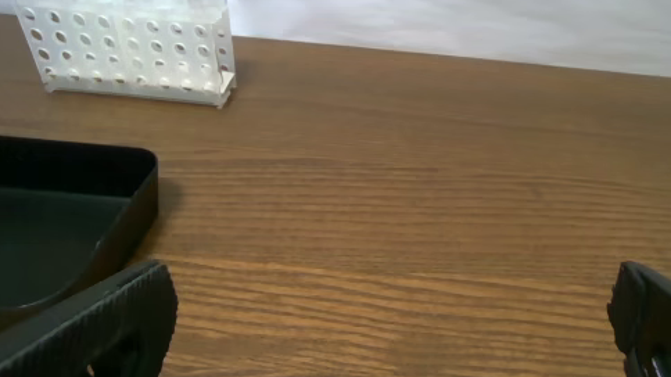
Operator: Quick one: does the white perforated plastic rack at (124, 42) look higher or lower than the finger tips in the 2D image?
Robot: higher
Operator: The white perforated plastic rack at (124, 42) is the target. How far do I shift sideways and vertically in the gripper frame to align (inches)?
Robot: 10.1 inches to the left / 1.5 inches down
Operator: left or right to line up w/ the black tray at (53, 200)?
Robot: left
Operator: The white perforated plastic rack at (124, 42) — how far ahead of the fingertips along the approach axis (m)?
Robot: 0.342 metres
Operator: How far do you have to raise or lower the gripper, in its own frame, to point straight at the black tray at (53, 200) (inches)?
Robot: 4.6 inches down
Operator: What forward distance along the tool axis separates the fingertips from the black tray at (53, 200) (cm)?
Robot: 19.6 centimetres
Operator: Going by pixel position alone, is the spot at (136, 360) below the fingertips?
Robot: yes
